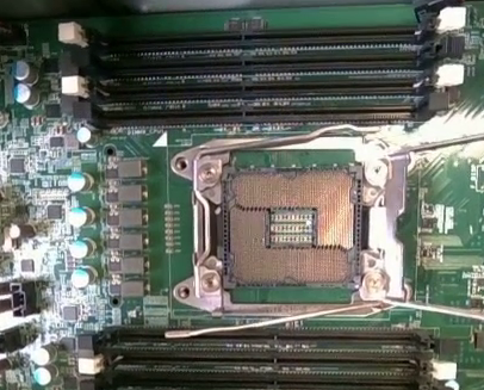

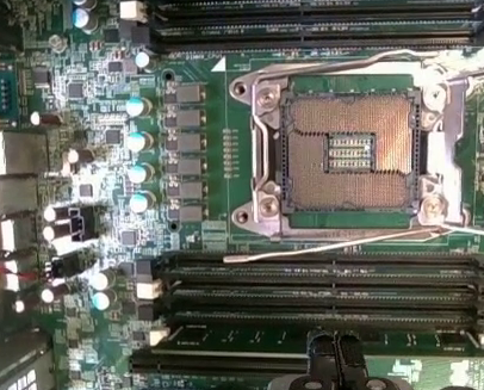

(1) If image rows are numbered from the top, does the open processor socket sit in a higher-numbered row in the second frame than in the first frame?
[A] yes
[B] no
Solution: B
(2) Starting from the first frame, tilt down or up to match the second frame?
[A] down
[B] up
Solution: A
